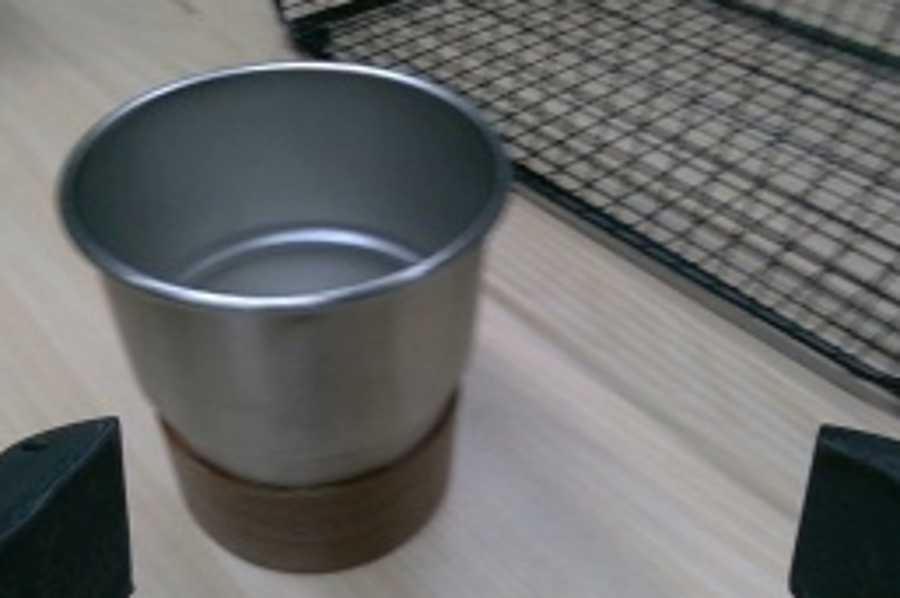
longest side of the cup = 10.7 cm.
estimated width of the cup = 6.9 cm.
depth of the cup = 11.1 cm.
